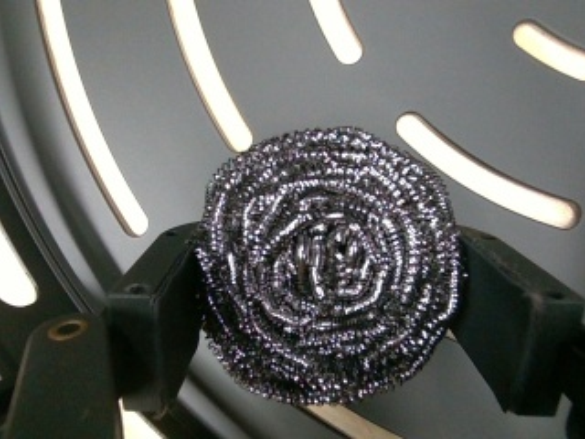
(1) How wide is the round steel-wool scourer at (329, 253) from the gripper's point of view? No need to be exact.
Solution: Approximately 0.05 m.
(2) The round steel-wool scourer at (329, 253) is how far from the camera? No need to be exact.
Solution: Depth: 0.08 m.
